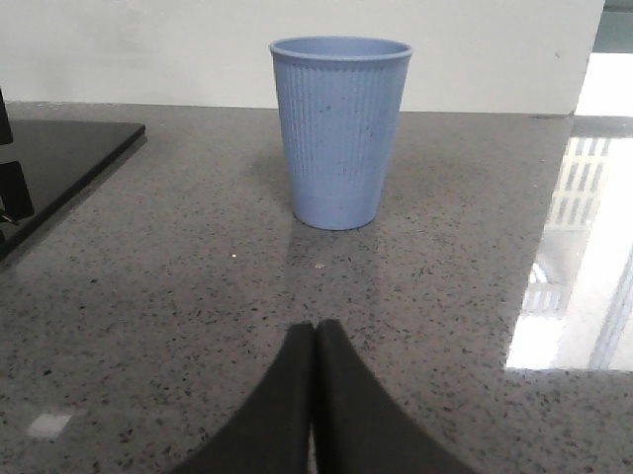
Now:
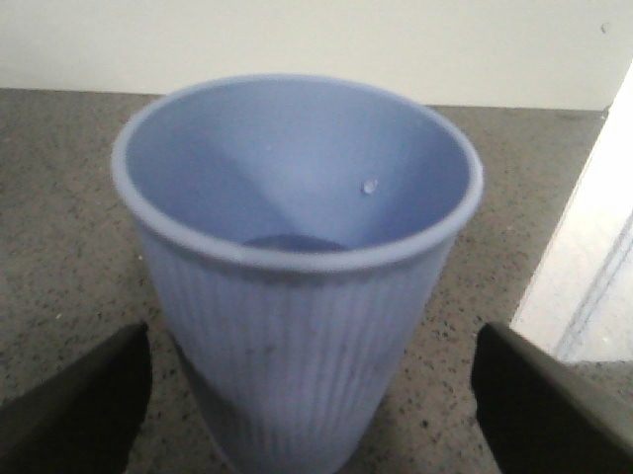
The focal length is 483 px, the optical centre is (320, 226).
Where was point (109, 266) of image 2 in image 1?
[235, 168]
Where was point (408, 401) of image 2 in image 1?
[400, 212]
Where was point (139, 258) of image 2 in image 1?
[249, 166]
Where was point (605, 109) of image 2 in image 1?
[570, 113]
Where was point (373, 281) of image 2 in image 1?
[364, 70]
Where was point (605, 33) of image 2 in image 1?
[559, 57]
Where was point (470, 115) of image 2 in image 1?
[465, 114]
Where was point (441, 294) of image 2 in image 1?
[427, 183]
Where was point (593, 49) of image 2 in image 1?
[554, 69]
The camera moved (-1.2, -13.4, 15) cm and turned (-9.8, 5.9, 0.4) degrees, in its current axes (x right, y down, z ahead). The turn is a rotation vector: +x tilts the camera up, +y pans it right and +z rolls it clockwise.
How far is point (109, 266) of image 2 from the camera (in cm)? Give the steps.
In image 1: (235, 168)
Lens distortion: small
With the camera's turn undone = (235, 168) rotated by (9.8, -5.9, -0.4) degrees = (178, 80)
Shift in y = 80 - 266 = -186 px
Pixels from centre = 80 - 226 = -146 px
Depth = (focal length * move down - pixels from centre * move ahead) / shift = (483 * (-13.4) - (-146) * 15) / (-186) = (-6472.2 - (-2190)) / (-186) = -4282.2 / (-186) = 23.0 cm
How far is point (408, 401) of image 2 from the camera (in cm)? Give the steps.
In image 1: (400, 212)
Lens distortion: small
With the camera's turn undone = (400, 212) rotated by (9.8, -5.9, -0.4) degrees = (350, 128)
Shift in y = 128 - 401 = -273 px
Pixels from centre = 128 - 226 = -98 px
Depth = (focal length * move down - pixels from centre * move ahead) / shift = (483 * (-13.4) - (-98) * 15) / (-273) = (-6472.2 - (-1470)) / (-273) = -5002.2 / (-273) = 18.3 cm
